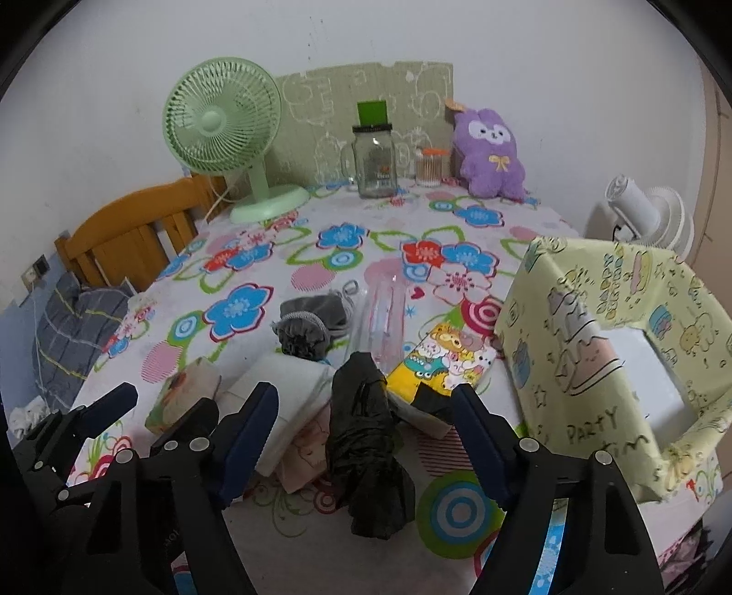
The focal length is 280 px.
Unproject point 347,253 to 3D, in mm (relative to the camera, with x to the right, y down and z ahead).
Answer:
(-20, -76, 347)

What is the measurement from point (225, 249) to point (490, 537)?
48.3 cm

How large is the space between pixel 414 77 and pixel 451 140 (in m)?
0.170

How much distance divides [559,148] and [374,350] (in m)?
0.708

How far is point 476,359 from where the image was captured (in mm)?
181

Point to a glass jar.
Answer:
(373, 160)

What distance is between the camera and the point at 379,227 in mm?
394

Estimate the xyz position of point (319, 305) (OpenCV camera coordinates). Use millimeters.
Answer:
(-35, -6, 224)

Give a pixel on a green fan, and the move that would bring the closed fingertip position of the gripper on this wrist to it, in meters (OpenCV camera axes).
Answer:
[224, 124], offset (-0.213, -0.325, 0.190)

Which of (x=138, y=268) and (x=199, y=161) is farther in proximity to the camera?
(x=138, y=268)

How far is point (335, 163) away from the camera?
22.65 inches

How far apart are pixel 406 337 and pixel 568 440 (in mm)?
156

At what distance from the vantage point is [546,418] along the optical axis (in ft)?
0.401

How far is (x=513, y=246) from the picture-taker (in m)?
0.327

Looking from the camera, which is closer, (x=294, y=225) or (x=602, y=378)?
(x=602, y=378)

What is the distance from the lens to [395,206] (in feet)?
1.481

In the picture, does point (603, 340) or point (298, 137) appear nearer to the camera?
point (603, 340)

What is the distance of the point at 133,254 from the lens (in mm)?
682

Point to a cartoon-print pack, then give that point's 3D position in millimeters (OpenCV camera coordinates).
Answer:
(449, 362), at (56, 32, 179)

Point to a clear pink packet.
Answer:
(384,316)

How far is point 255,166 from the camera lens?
46.4 cm

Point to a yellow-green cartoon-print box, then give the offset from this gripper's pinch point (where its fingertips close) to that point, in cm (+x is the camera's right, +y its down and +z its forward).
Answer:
(595, 343), offset (9.5, -2.4, -4.2)

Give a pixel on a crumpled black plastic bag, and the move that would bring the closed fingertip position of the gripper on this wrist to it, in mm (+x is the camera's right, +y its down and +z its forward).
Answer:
(366, 449), offset (0, 25, -11)
